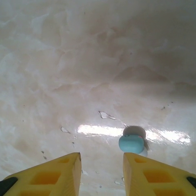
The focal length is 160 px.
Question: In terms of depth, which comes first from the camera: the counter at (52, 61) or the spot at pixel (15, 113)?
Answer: The counter at (52, 61).

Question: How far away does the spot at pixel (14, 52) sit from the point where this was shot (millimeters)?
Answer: Approx. 167 mm.

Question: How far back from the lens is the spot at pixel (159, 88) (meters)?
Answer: Approx. 0.123 m.

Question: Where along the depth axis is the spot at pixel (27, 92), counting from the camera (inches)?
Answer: Approx. 7.0 in.

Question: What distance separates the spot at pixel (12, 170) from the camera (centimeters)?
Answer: Approx. 23.5 cm.

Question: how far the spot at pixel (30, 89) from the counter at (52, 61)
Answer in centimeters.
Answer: Approx. 4.4 cm.

